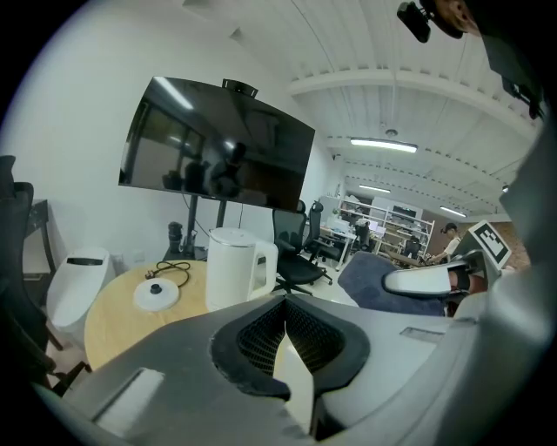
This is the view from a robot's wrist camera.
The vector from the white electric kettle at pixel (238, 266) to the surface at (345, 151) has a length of 401.9 cm.
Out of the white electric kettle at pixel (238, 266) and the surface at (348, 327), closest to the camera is the surface at (348, 327).
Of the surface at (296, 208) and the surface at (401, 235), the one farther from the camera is the surface at (401, 235).
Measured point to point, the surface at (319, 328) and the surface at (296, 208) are 99.0 cm apart.
